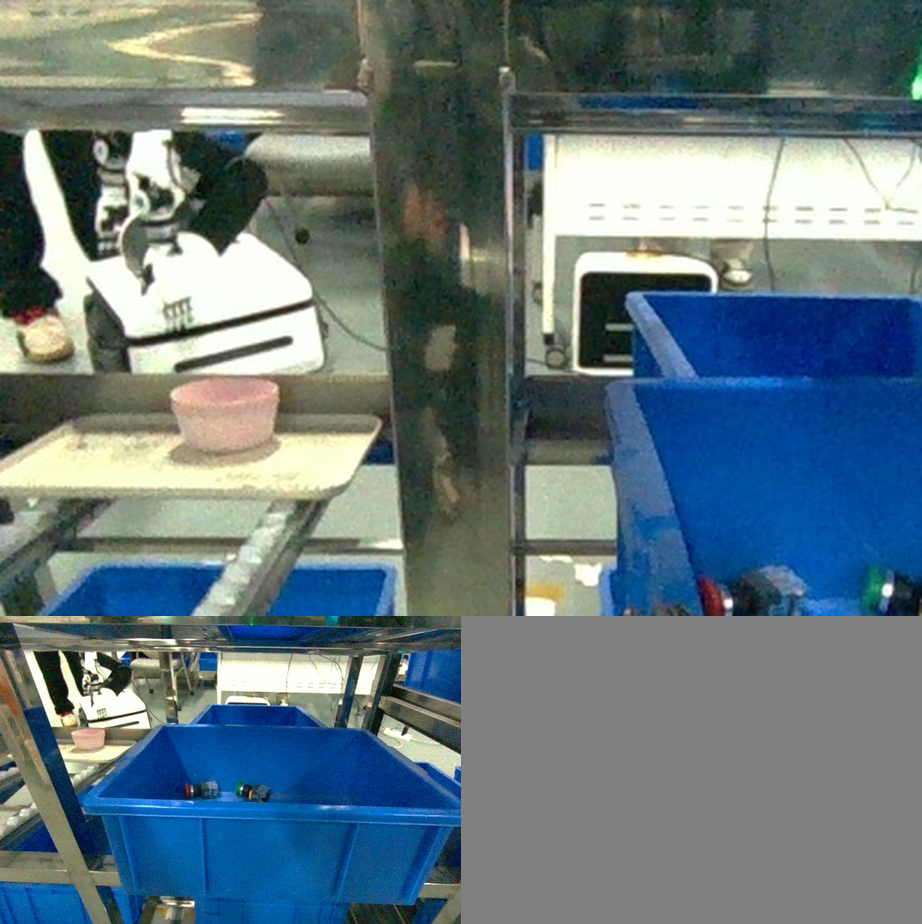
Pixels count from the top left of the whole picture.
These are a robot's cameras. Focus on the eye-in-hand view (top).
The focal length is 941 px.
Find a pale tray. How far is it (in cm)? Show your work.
Position in the image: (62, 470)
Edge pixels: (5, 460), (361, 460)
Span in pixels = 361 - 5 = 356 px
True span ~ 36.1 cm
Depth = focal length * true span / span in pixels = 941 * 36.1 / 356 = 95.4 cm
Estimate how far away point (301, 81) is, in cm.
24.2
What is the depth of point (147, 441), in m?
1.055
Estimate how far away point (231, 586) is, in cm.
76.2
